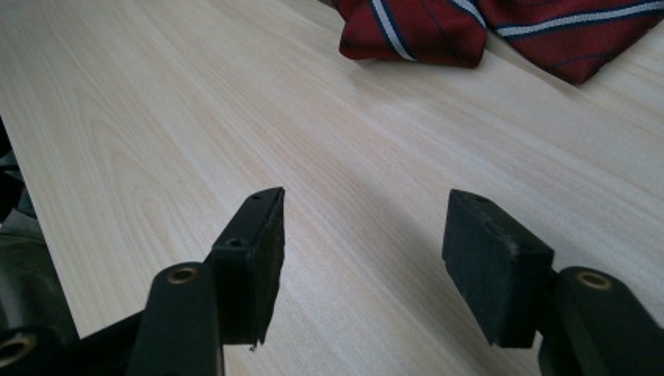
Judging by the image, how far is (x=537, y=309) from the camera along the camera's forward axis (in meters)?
0.07

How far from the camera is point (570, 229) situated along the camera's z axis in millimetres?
124

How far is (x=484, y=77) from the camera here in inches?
6.03

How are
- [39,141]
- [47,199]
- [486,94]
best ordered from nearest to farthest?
1. [486,94]
2. [47,199]
3. [39,141]

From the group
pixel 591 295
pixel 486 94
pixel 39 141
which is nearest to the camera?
pixel 591 295

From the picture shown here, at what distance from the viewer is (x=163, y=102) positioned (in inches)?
8.78

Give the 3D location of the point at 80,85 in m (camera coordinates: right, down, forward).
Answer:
(-0.196, -0.080, 0.264)

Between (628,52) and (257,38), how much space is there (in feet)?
0.61

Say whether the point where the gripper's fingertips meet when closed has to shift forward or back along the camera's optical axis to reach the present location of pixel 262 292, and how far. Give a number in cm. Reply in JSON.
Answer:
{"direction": "back", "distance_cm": 3.6}

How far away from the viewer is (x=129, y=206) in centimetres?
20.3

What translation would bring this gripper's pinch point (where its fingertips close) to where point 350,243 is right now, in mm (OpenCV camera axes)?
(-1, 18, 38)

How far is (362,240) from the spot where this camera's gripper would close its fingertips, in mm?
40

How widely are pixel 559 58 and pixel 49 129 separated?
0.33 m

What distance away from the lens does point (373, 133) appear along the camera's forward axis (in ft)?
0.54

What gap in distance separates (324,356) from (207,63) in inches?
7.40

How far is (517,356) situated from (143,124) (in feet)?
0.78

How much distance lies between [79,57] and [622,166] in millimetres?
365

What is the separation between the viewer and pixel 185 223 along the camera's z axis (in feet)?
0.60

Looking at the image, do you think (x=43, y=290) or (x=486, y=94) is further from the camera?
(x=43, y=290)

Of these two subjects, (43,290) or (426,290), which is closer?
(426,290)

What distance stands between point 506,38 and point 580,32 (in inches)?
1.05

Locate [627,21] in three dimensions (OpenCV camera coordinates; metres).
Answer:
(0.115, -0.065, 0.131)

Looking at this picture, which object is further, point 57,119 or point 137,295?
point 57,119

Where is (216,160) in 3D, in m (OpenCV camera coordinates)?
(-0.064, -0.015, 0.191)

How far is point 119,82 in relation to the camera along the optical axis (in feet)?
0.81

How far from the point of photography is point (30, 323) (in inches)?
10.01

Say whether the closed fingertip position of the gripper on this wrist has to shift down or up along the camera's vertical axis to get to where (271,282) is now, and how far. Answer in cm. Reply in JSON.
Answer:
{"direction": "down", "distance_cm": 1.8}
